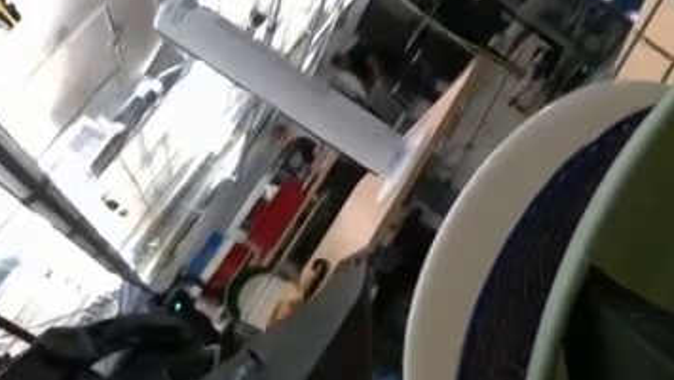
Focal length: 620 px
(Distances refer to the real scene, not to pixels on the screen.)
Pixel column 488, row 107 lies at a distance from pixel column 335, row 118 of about 2.01m.
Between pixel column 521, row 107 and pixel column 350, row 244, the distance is 2.05m.
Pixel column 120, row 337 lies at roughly 0.54m from the camera.
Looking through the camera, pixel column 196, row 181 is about 4.72m away.
